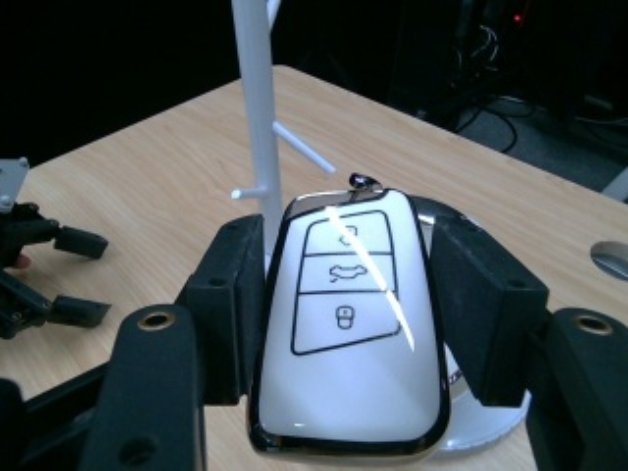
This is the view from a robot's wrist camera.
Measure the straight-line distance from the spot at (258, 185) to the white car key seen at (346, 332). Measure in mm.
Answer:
249 mm
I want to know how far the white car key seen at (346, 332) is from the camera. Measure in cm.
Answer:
8.5 cm
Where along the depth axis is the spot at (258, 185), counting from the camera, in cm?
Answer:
32.2 cm
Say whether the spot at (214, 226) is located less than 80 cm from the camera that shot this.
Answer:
yes
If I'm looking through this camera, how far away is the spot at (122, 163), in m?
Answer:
0.502 m
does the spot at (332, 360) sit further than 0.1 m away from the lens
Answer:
no
